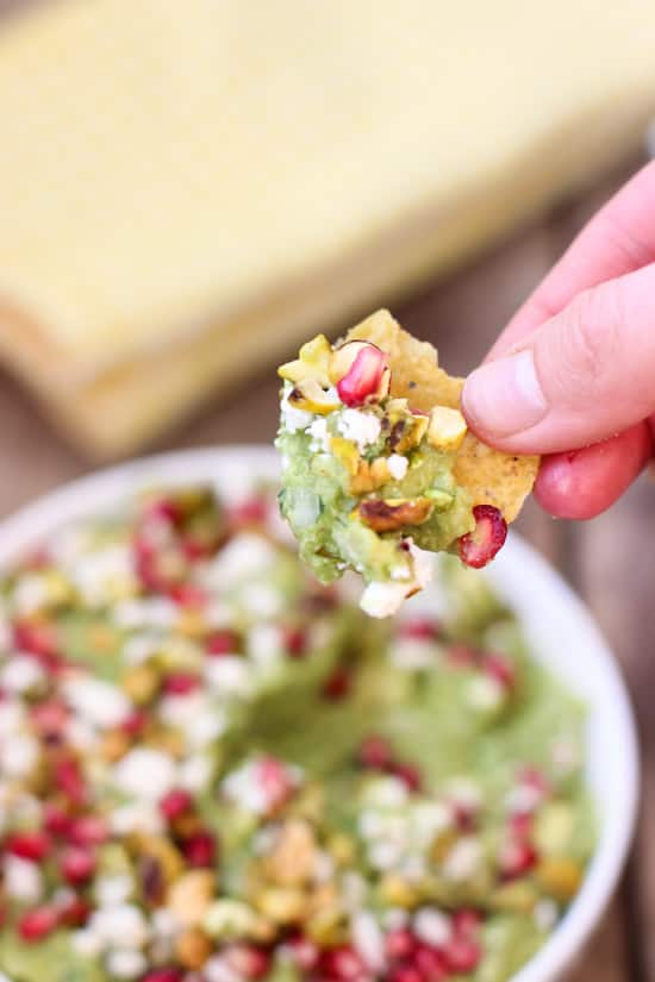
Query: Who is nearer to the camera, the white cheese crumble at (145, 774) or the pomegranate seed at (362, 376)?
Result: the pomegranate seed
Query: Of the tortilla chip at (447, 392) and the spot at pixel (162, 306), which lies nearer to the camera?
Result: the tortilla chip at (447, 392)
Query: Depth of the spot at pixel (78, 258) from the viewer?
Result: about 0.462 metres
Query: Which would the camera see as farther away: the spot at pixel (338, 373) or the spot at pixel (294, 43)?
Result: the spot at pixel (294, 43)
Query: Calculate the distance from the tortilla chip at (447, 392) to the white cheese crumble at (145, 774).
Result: about 0.125 metres
